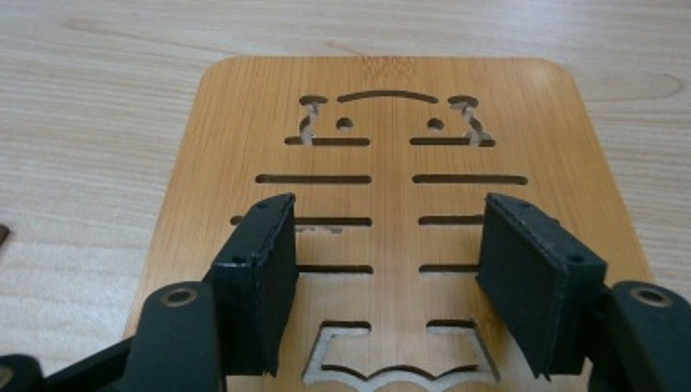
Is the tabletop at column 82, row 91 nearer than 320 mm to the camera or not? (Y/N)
Y

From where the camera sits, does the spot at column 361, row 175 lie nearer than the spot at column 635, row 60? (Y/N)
Y

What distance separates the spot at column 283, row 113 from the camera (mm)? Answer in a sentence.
The spot at column 283, row 113 sits 141 mm from the camera.

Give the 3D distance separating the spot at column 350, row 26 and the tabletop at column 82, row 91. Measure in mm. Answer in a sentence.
Taking depth into account, the spot at column 350, row 26 and the tabletop at column 82, row 91 are 110 mm apart.

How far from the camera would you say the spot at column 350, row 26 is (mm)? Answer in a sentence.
Looking through the camera, the spot at column 350, row 26 is about 170 mm away.

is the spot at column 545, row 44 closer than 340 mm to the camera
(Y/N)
Y

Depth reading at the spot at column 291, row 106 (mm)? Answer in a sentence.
Relative to the camera, the spot at column 291, row 106 sits at a depth of 143 mm.

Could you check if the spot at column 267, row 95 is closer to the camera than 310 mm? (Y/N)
Y

